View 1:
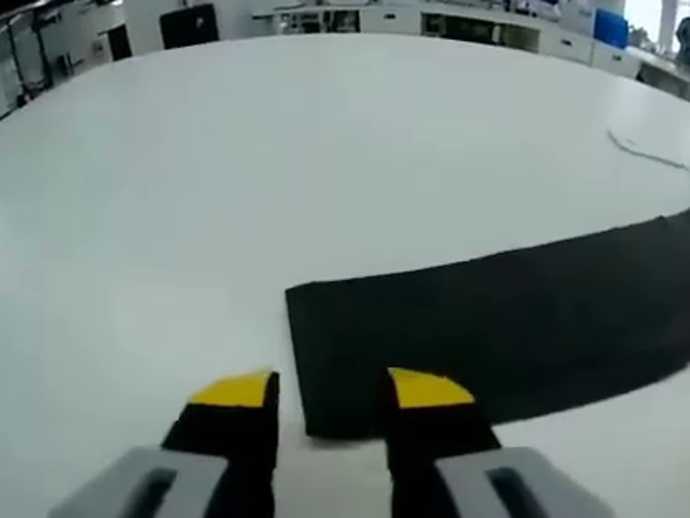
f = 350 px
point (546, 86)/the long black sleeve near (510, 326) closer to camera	The long black sleeve near (510, 326).
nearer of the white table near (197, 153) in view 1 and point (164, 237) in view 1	Point (164, 237) in view 1.
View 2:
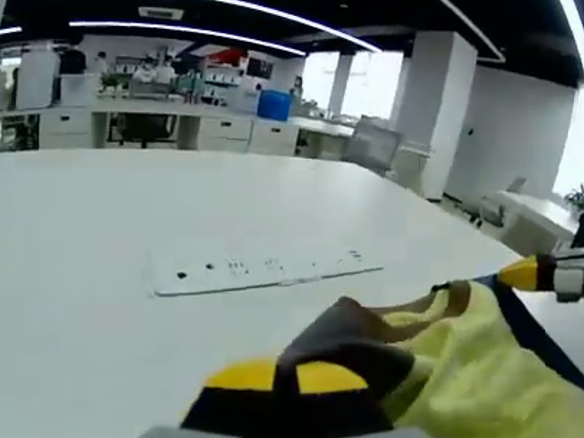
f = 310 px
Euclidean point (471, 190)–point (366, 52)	3.436 m.
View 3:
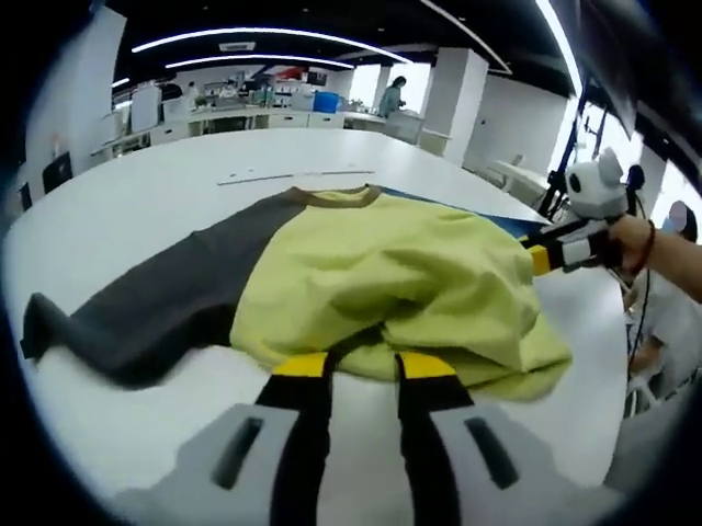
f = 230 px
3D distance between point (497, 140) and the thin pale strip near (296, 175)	5.064 m.
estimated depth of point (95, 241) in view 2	0.304 m.
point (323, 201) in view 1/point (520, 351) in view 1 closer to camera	Point (520, 351) in view 1.
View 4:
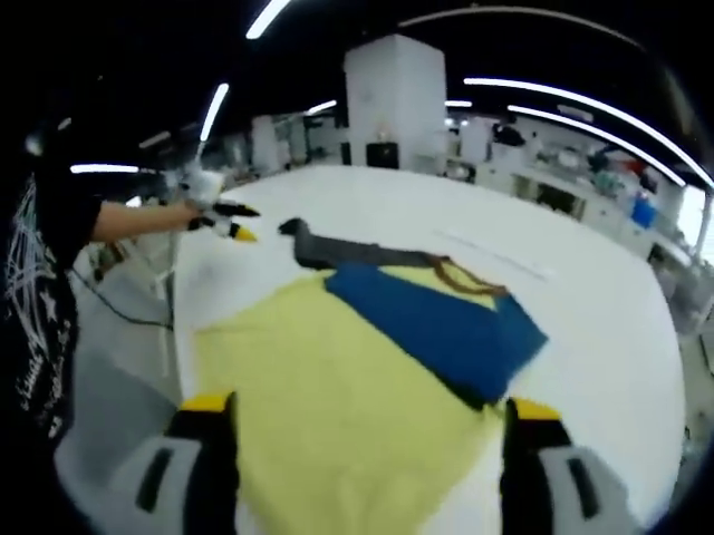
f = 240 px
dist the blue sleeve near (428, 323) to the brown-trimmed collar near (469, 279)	0.129 m.
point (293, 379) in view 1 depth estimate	0.154 m.
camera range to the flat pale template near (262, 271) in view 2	0.328 m.
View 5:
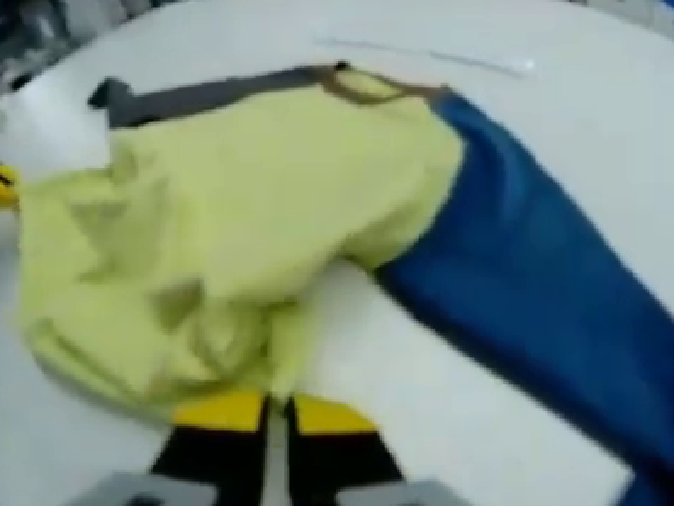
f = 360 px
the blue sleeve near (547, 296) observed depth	0.158 m.
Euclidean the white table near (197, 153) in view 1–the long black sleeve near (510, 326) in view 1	0.317 m.
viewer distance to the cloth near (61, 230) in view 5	0.209 m.
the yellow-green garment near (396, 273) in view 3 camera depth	0.130 m.
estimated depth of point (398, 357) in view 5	0.157 m.
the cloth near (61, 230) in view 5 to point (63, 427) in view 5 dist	0.150 m.
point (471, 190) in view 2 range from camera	4.403 m.
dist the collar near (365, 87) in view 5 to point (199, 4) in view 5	1.238 m.
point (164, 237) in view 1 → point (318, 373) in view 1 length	0.153 m.
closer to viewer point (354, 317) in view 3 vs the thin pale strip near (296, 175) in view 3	Point (354, 317) in view 3.
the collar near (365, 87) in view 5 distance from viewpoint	0.311 m.
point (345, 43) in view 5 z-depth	0.428 m.
